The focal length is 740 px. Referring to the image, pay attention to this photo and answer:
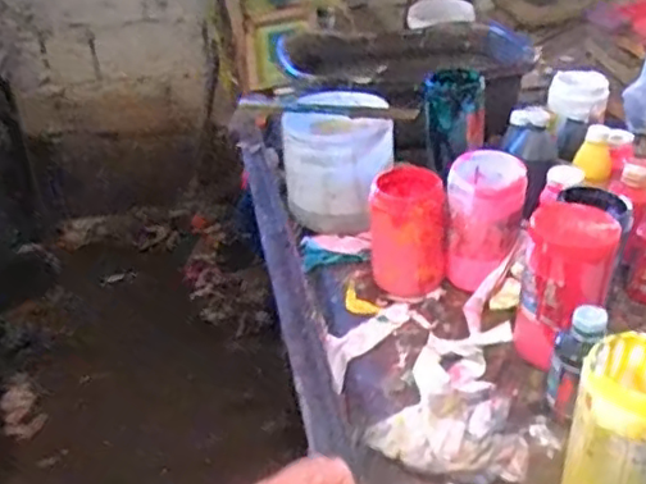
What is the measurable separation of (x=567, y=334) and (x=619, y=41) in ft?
3.28

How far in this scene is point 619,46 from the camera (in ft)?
5.00

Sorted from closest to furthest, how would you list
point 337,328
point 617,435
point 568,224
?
point 617,435, point 568,224, point 337,328

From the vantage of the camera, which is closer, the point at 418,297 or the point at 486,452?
the point at 486,452

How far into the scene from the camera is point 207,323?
2.65 m

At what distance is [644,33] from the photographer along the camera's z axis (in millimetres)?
1539

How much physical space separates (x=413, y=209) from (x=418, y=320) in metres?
0.14

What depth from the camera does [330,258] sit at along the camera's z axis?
42.81 inches

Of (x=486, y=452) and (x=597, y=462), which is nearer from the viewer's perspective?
(x=597, y=462)

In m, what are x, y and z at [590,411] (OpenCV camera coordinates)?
(0.223, 0.142, 0.609)

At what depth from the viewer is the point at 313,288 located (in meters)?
1.03

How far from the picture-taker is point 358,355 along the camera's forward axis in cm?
90.4

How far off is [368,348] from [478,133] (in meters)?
0.52

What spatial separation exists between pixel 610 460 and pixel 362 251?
0.53 m

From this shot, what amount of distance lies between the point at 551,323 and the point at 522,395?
0.281 ft

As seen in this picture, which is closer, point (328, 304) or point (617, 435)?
point (617, 435)

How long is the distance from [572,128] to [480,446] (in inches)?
25.25

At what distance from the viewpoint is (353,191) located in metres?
1.09

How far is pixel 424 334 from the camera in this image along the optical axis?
90.2 cm

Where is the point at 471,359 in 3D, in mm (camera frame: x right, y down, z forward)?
(173, 137, 864)

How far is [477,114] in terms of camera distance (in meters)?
1.25

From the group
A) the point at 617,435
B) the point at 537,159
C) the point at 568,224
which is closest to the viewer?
the point at 617,435

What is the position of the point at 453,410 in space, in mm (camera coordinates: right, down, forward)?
(134, 173, 759)
